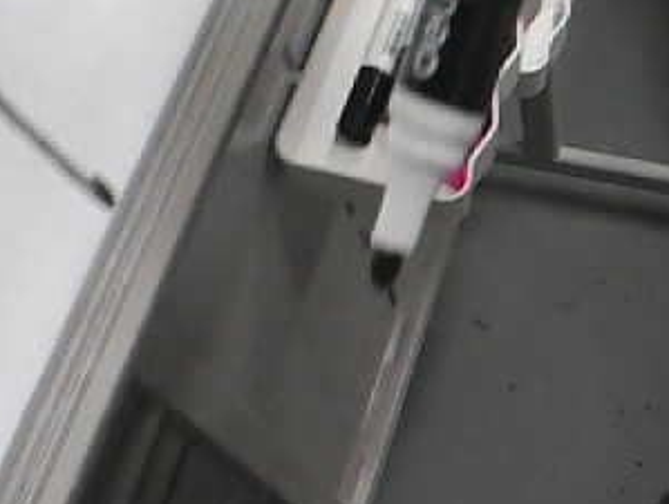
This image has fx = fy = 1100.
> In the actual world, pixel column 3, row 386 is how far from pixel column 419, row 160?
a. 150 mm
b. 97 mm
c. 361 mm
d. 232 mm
a. 150 mm
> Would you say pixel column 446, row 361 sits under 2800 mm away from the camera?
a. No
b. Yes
b. Yes
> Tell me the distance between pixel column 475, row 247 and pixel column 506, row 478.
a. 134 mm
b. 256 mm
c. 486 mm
b. 256 mm
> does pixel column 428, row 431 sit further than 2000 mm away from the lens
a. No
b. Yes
a. No
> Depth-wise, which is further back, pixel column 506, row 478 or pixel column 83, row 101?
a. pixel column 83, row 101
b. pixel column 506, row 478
b. pixel column 506, row 478
